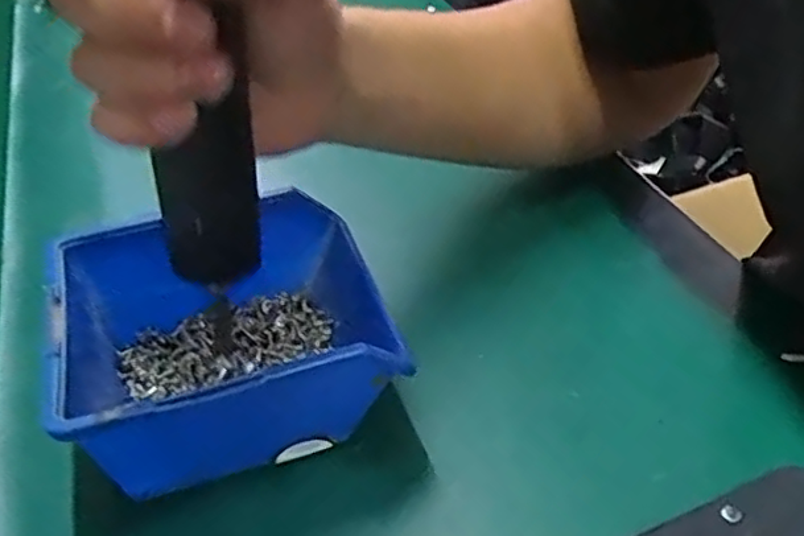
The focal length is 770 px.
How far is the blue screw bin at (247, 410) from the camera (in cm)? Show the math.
Edges: (43, 422), (393, 322)
Real size ≈ 14.7 cm
Size in the image = √((393 − 43)² + (422 − 322)²) = 364 px
Depth = focal length × real size / size in the image = 770 × 14.7 / 364 = 31.1 cm
